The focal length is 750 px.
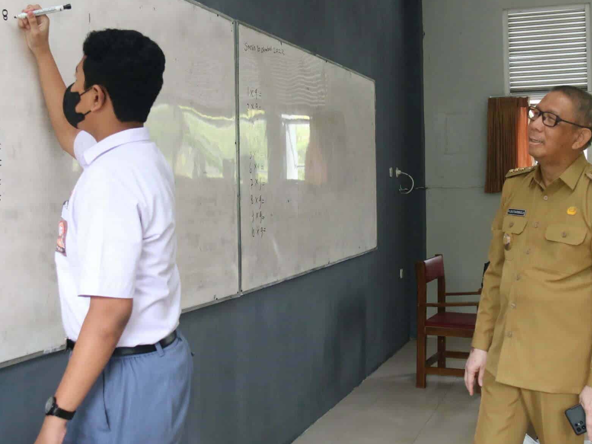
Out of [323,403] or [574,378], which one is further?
[323,403]

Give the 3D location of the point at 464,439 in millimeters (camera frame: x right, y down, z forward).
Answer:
(853, 1102, 3921)

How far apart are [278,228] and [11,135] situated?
1.82 meters

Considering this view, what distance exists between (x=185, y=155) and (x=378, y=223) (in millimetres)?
2966

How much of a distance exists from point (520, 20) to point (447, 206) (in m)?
1.70

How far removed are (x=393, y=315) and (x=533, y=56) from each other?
2.51 meters

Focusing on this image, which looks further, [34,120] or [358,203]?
[358,203]

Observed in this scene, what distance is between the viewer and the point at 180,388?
1.57 metres

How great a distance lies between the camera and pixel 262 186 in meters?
3.31

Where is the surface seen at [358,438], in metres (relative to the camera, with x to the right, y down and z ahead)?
(0.31, 1.10, 3.91)

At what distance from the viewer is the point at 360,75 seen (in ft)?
15.9

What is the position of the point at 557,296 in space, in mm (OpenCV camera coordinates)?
(788, 223, 2329)

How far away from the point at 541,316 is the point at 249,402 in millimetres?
1423

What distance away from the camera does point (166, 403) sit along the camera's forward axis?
1516mm

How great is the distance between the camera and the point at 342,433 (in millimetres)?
3993

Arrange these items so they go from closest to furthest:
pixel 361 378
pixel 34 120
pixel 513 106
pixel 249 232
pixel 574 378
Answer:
1. pixel 34 120
2. pixel 574 378
3. pixel 249 232
4. pixel 361 378
5. pixel 513 106

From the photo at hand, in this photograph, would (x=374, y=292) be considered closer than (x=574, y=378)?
No

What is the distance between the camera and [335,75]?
4349mm

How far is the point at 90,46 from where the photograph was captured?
151cm

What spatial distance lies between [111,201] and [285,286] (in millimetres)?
2310

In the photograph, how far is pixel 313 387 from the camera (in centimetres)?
410

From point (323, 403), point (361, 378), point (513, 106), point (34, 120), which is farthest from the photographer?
point (513, 106)

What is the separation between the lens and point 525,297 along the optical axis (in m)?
2.39
